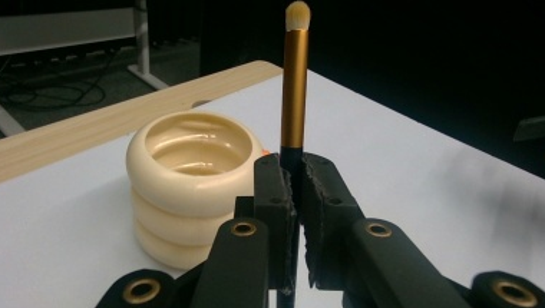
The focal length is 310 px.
pixel (185, 102) depth (from camera) = 49 cm
lens-to-pixel (466, 265) distance = 32 cm
how much farther pixel (138, 49) is than pixel (66, 272) = 151 cm
depth of pixel (63, 189) = 29 cm
pixel (344, 103) distance from lens = 55 cm
